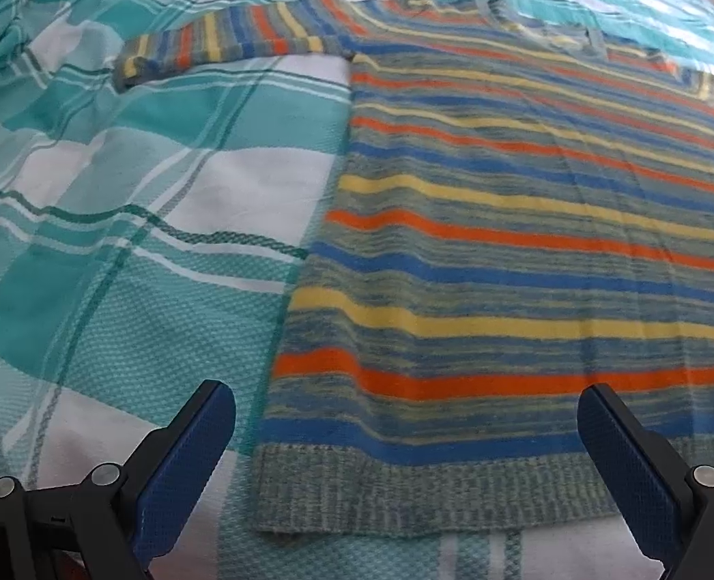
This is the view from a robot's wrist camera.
- point-to-point distance the sweater at pixel (545,251)–the bed at pixel (67,238): 250 millimetres
- depth reading for the sweater at pixel (545,251): 184 millimetres
- the bed at pixel (67,238) depth (from camera): 191 millimetres
- d_depth(point (170,180), point (596,346)): 63 millimetres
- far object point (58,417) vs point (483,213): point (483,213)
